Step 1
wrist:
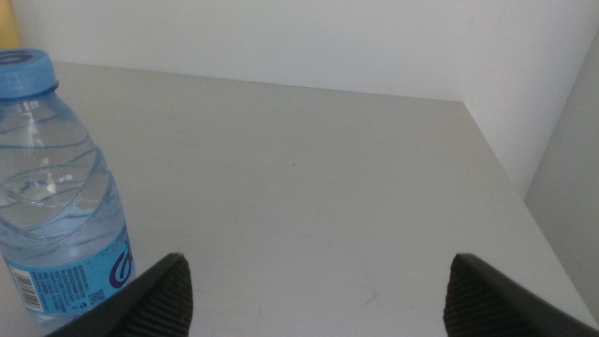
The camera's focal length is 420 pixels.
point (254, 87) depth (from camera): 617 mm
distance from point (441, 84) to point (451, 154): 166 mm
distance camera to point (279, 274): 309 mm
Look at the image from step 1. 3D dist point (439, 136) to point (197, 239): 339 mm
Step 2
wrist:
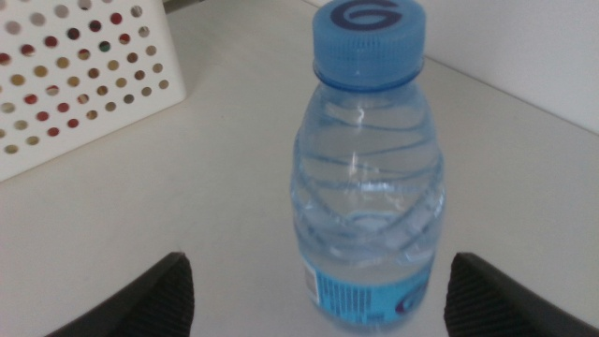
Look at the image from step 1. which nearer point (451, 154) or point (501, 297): Point (501, 297)
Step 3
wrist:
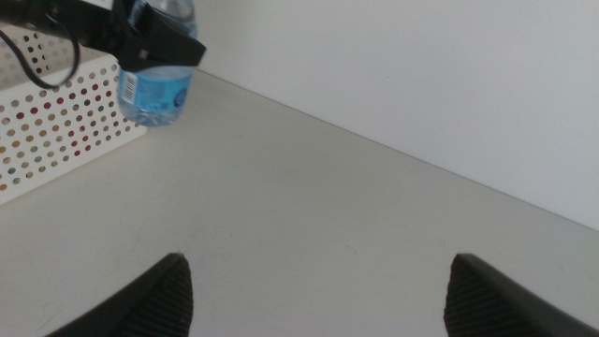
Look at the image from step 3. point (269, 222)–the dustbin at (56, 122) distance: 282 mm
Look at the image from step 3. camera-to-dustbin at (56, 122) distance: 509 mm
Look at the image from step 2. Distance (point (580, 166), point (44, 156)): 389 mm
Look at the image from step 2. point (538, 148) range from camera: 300 mm
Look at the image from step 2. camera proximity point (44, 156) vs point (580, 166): Point (580, 166)
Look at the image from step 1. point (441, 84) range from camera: 613 mm
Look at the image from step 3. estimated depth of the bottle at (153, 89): 356 mm
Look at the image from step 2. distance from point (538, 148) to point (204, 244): 240 mm
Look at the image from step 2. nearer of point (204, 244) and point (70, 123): Point (204, 244)
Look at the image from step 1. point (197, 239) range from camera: 333 mm
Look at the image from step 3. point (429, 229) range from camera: 507 mm
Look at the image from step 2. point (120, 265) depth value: 262 mm
